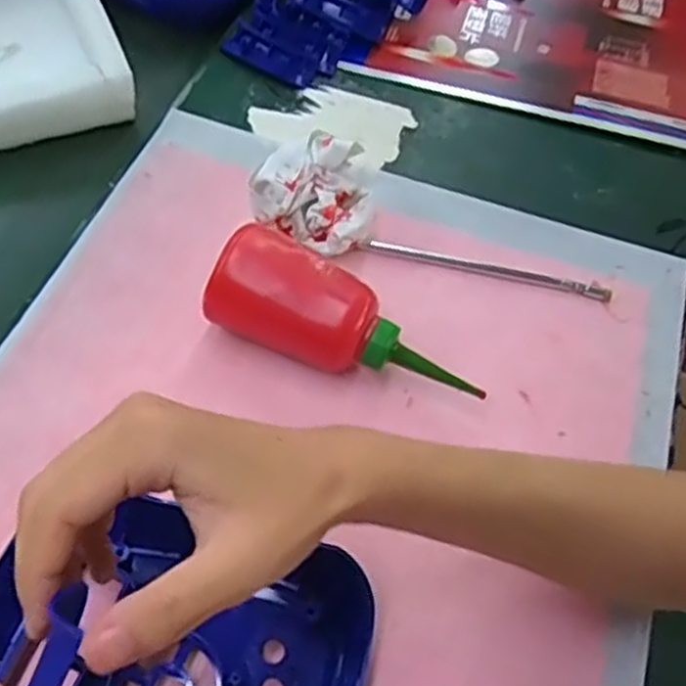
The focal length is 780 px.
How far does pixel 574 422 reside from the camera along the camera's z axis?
0.481 m

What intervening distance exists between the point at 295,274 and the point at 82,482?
0.764 ft

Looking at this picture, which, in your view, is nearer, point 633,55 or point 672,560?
point 672,560

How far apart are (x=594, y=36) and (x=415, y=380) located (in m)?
0.429

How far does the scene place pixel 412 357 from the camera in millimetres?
468

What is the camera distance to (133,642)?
225 millimetres

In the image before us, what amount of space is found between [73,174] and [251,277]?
0.772ft

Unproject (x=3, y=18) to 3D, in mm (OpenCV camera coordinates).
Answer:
(-286, -274, 646)

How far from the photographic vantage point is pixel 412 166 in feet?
1.986

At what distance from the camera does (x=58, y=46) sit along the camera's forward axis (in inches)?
24.32

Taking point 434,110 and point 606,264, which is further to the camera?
point 434,110

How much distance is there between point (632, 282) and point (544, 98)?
7.64 inches

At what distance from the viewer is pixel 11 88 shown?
59.7cm

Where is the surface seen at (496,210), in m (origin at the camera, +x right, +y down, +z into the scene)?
(0.112, -0.097, 0.581)

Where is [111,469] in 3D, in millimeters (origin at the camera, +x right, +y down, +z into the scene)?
(-77, 42, 255)

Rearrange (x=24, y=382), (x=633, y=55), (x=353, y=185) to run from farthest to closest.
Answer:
(x=633, y=55) → (x=353, y=185) → (x=24, y=382)

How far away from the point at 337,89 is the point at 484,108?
12.2cm

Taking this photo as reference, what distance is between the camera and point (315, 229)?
20.41 inches

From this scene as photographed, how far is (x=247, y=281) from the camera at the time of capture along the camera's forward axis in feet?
1.515

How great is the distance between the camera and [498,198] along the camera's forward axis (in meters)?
0.586

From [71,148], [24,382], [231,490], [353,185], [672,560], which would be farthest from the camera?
[71,148]

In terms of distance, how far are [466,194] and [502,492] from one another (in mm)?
307
